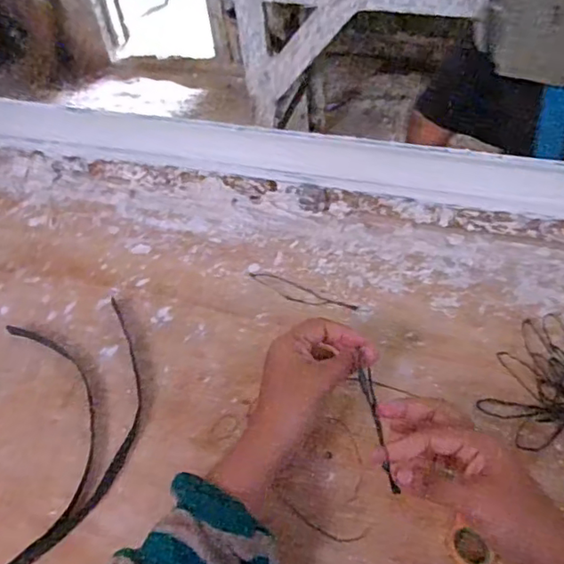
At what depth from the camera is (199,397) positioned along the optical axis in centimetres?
53.7

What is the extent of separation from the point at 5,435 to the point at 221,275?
0.867ft

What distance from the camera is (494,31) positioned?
1.06 meters

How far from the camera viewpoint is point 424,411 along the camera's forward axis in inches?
15.98

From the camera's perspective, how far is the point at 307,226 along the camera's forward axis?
0.69 meters

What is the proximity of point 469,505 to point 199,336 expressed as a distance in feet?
1.05

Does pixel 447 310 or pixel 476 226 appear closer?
pixel 447 310

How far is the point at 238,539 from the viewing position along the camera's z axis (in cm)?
38.6

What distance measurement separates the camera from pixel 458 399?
51.7cm

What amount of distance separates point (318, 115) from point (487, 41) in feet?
4.29

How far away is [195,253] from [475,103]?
756 millimetres

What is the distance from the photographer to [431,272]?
62.4 cm

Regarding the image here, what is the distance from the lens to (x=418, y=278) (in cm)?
62.0

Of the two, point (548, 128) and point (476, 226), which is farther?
point (548, 128)

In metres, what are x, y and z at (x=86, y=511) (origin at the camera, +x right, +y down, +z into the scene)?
(-0.158, 0.187, 0.467)

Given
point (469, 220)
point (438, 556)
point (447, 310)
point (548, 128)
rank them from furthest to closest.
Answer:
point (548, 128) > point (469, 220) > point (447, 310) > point (438, 556)

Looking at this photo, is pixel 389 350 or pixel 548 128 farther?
pixel 548 128

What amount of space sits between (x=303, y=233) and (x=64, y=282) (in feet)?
0.92

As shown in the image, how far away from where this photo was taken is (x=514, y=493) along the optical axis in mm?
353

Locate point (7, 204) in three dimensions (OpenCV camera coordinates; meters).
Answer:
(-0.362, -0.102, 0.775)

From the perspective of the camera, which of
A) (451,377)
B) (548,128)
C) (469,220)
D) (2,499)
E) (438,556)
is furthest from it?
(548,128)

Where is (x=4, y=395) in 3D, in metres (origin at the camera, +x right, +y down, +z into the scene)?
(-0.267, 0.111, 0.561)

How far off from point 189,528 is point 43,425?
8.53 inches
